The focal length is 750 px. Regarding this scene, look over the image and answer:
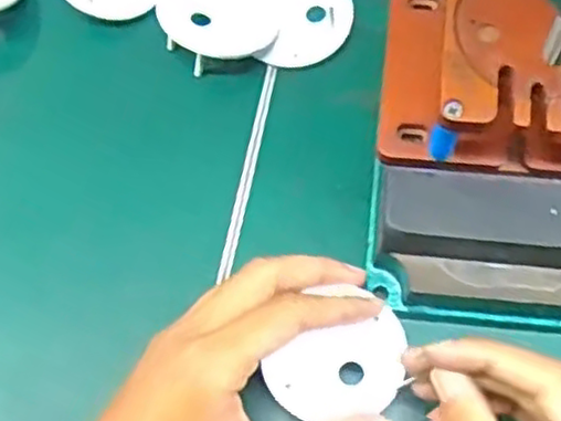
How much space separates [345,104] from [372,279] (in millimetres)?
102

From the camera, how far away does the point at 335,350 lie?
1.076 feet

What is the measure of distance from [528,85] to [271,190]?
14.8 centimetres

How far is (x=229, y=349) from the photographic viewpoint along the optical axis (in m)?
0.290

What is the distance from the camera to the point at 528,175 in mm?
308

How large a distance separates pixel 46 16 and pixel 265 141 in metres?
0.144

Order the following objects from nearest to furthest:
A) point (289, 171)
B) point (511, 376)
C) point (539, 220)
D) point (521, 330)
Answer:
point (511, 376), point (539, 220), point (521, 330), point (289, 171)

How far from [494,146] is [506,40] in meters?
0.042

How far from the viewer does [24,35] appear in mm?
422

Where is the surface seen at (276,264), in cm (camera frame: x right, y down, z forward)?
(-0.2, 2.3, 32.3)

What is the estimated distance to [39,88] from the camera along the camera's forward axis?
16.20 inches

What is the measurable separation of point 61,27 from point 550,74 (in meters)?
0.267

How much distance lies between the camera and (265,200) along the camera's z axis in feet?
1.262

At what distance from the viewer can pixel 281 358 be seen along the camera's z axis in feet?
1.070

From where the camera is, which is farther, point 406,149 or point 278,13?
point 278,13

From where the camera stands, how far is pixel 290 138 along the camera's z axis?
39.6cm

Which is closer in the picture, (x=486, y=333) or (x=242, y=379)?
(x=242, y=379)

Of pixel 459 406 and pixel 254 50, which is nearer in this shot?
pixel 459 406

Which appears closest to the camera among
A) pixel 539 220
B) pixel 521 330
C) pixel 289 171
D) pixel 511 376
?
pixel 511 376

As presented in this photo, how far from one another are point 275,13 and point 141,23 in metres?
0.078

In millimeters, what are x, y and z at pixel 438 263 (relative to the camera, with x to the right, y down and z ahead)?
(70, 23, 329)

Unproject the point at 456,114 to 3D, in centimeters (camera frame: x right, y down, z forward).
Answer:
(6.5, -3.5, 27.8)

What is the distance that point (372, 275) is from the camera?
0.354 m
